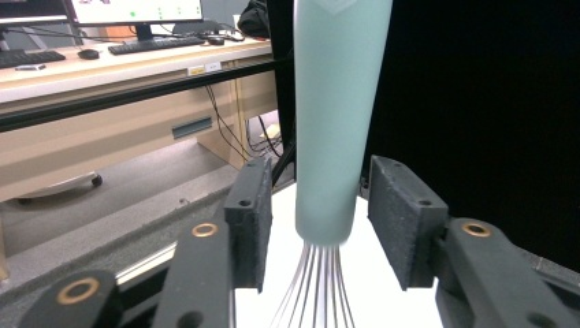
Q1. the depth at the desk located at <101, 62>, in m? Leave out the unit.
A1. 1.211

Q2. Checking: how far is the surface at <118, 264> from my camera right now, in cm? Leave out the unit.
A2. 126.2

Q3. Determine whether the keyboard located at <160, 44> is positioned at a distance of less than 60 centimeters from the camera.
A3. No.

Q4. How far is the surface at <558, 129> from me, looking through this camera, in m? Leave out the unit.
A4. 0.613

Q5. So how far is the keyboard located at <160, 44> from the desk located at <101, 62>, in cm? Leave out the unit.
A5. 33.4

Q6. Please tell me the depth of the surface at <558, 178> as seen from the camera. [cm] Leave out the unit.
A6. 64.4

